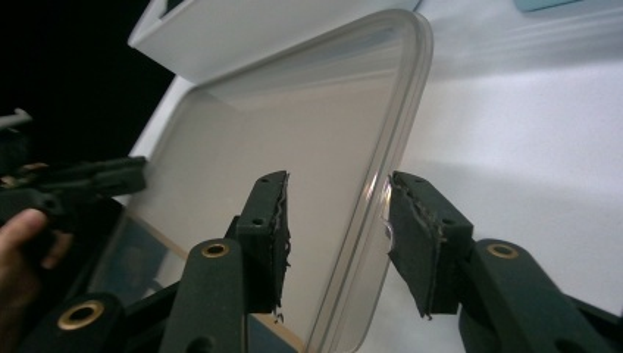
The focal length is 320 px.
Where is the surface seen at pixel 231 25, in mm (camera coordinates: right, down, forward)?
(-54, -105, 220)

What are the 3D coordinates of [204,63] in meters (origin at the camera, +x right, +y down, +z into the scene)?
(-0.098, -0.106, 0.299)

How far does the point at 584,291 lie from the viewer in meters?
0.084

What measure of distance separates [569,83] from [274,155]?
5.92 inches

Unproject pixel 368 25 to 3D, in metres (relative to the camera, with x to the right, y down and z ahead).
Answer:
(0.034, -0.088, 0.184)

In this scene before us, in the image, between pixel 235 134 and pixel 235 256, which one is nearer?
pixel 235 256

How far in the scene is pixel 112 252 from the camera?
0.315m

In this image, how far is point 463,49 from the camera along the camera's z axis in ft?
0.470

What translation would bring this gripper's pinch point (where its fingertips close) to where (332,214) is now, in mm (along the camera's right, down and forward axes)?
(2, 9, 38)

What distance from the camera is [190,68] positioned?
12.76 inches

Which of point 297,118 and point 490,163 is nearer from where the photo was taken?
point 490,163

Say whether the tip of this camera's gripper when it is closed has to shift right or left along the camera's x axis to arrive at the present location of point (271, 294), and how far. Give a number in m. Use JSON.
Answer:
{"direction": "left", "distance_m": 0.019}

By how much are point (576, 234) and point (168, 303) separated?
0.108 metres

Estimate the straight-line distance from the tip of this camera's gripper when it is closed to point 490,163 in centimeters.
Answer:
5.7

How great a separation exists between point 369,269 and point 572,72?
9.7cm

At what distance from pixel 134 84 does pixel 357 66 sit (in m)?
0.393

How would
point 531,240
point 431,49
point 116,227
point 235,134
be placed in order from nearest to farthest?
point 531,240 < point 431,49 < point 235,134 < point 116,227

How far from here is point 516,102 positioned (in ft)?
0.385

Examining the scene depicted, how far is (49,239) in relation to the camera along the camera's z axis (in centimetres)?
28.2

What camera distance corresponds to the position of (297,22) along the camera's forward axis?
0.648 feet

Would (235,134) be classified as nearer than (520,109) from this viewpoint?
No

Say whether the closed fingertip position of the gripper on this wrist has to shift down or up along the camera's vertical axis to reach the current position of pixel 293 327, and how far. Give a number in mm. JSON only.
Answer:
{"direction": "down", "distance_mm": 57}

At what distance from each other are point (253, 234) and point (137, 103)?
0.467 metres

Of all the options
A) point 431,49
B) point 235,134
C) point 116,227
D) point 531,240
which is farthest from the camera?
point 116,227

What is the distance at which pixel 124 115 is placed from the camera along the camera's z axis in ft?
1.497

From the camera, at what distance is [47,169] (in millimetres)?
313

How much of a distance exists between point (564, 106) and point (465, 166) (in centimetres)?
3.6
